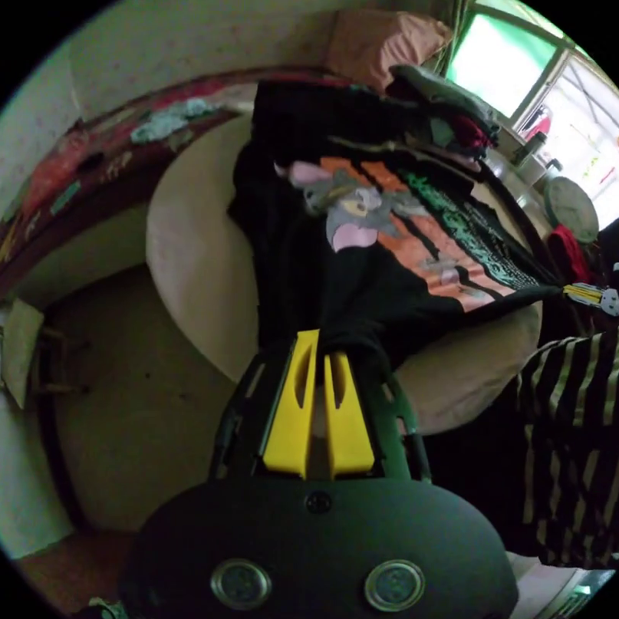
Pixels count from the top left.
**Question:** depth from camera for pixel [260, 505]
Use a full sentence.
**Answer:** Pixel [260, 505] lies at roughly 1.5 in from the camera.

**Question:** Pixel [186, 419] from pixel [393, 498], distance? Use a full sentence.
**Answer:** The direct distance between pixel [186, 419] and pixel [393, 498] works out to 41.7 in.

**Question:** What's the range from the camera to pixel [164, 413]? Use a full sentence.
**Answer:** The estimated depth of pixel [164, 413] from the camera is 31.5 in.

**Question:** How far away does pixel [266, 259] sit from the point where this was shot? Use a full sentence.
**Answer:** From the viewpoint of this photo, pixel [266, 259] is 10.2 in away.

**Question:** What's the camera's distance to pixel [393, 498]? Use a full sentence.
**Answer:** The distance between the lens and pixel [393, 498] is 1.5 in.

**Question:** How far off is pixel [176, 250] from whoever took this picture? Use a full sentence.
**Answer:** Pixel [176, 250] sits 10.4 in from the camera.

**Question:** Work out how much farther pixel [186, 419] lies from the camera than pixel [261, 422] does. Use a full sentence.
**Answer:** The depth of pixel [186, 419] minus the depth of pixel [261, 422] comes out to 29.1 in.

